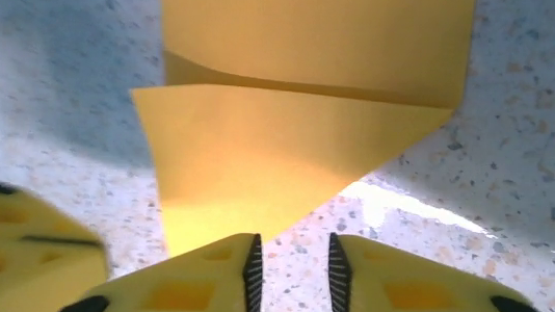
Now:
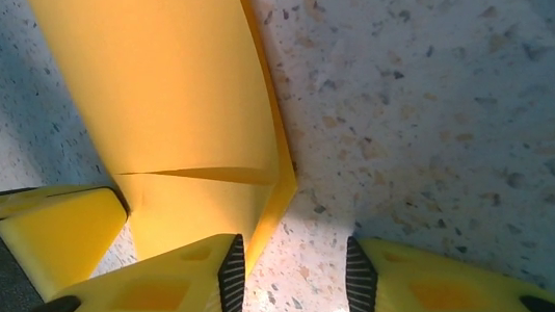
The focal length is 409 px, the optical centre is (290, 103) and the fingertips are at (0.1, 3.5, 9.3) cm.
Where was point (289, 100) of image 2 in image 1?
[476, 39]
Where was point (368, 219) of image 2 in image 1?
[508, 164]
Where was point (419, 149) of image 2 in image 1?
out of view
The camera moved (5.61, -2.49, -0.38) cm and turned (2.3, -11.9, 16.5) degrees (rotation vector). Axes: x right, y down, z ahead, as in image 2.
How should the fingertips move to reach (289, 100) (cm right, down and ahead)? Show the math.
In image 1: (476, 39)
Lens distortion: small
Without the rotation = (476, 39) rotated by (-2.3, 11.9, -16.5) degrees = (559, -20)
Disparity in x = 559 − 289 = 270 px
Pixels from centre = 559 − 290 = 269 px
Depth = (focal length × move right − pixels from centre × move ahead) / disparity = (409 × 5.61 − 269 × (-0.38)) / 270 = (2294.49 − (-102.22)) / 270 = 2396.71 / 270 = 8.9 cm
Right of the camera = (x − centre x) × depth / focal length = (289 − 290) × 8.9 / 409 = 0.0 cm
Down from the camera = (y − centre y) × depth / focal length = (100 − 103) × 8.9 / 409 = -0.1 cm
From the fingertips = (right, down, depth) − fingertips = (0.0, -0.1, 8.9) − (0.1, 3.5, 9.3) = (-0.1, -3.6, -0.4) cm
Between the fingers? no
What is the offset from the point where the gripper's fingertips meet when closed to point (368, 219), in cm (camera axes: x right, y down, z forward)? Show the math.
In image 1: (508, 164)
Lens distortion: small
Without the rotation = (508, 164) rotated by (-2.3, 11.9, -16.5) degrees = (646, 103)
Disparity in x = 646 − 368 = 278 px
Pixels from centre = 646 − 290 = 356 px
Depth = (focal length × move right − pixels from centre × move ahead) / disparity = (409 × 5.61 − 356 × (-0.38)) / 278 = (2294.49 − (-135.28)) / 278 = 2429.77 / 278 = 8.7 cm
Right of the camera = (x − centre x) × depth / focal length = (368 − 290) × 8.7 / 409 = 1.7 cm
Down from the camera = (y − centre y) × depth / focal length = (219 − 103) × 8.7 / 409 = 2.5 cm
From the fingertips = (right, down, depth) − fingertips = (1.7, 2.5, 8.7) − (0.1, 3.5, 9.3) = (1.6, -1.0, -0.6) cm
Between the fingers? maybe
